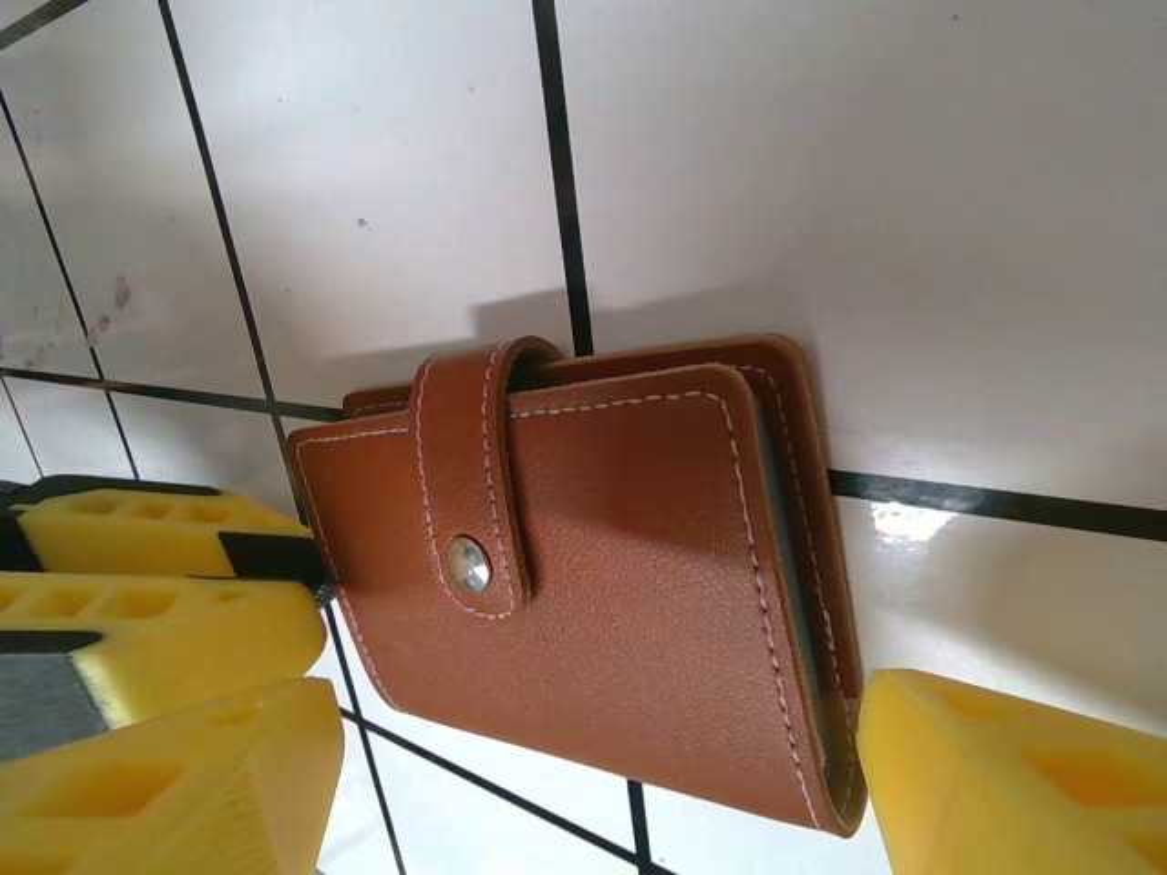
From the camera, how far is the card holder, in meters? Round it. Digits only.
Answer:
0.11
What width must the gripper clear to close on the card holder, in meters? Round it. Digits only.
Answer:
0.07
